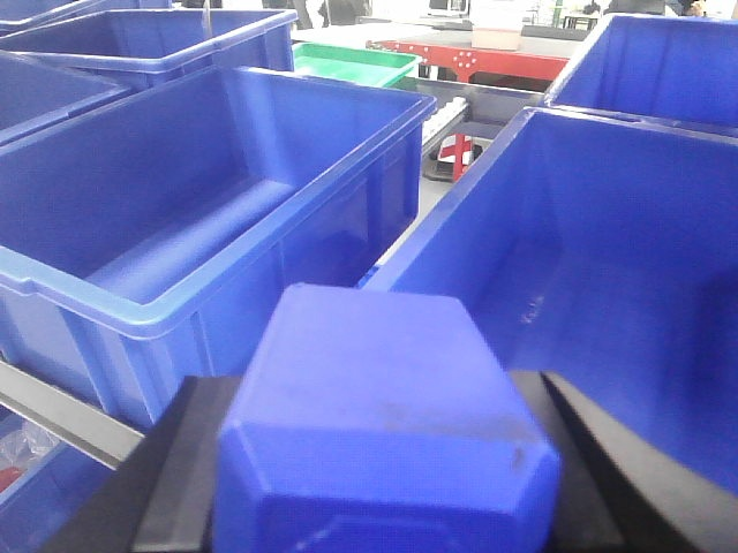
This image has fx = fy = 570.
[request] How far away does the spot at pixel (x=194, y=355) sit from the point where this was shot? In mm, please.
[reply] roughly 430 mm
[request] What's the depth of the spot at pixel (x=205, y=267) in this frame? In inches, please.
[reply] roughly 16.5 in
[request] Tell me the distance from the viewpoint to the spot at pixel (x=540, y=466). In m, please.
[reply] roughly 0.066 m
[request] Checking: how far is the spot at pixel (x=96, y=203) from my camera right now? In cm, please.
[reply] roughly 69.3 cm
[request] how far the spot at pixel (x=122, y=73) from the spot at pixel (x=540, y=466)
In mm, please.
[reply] roughly 860 mm
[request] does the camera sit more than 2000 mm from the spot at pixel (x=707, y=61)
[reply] no
